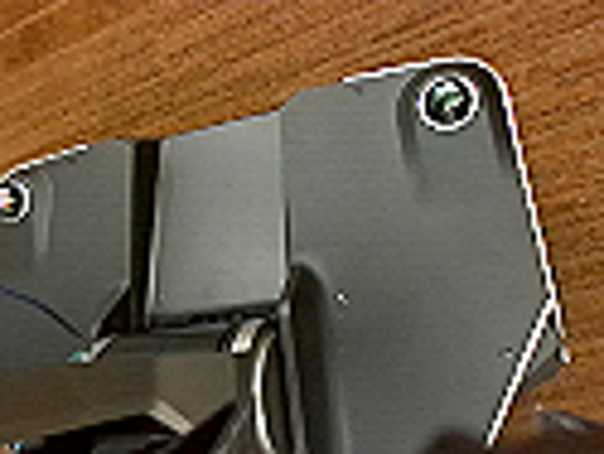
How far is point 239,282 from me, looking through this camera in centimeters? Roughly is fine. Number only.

47

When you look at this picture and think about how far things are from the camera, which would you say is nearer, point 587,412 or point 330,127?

point 330,127

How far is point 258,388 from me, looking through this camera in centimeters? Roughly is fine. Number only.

33

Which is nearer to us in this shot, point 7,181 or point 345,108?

point 345,108

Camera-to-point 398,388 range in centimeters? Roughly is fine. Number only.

37

